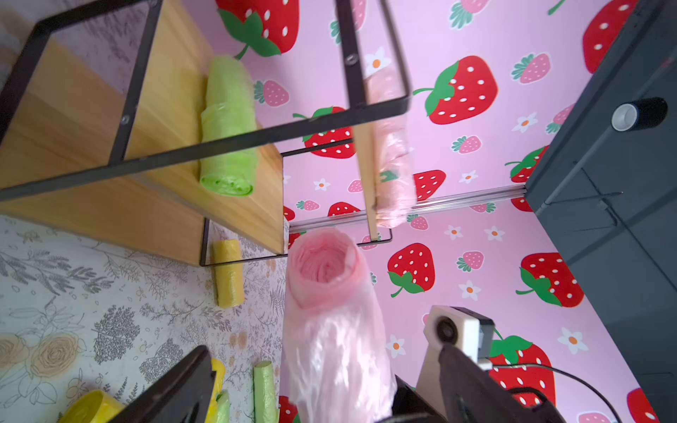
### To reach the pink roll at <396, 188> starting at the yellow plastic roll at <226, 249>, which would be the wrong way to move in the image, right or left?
left

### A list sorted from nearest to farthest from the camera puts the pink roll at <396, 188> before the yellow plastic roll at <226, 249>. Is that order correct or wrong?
correct

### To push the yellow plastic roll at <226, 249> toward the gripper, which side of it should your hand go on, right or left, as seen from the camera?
left

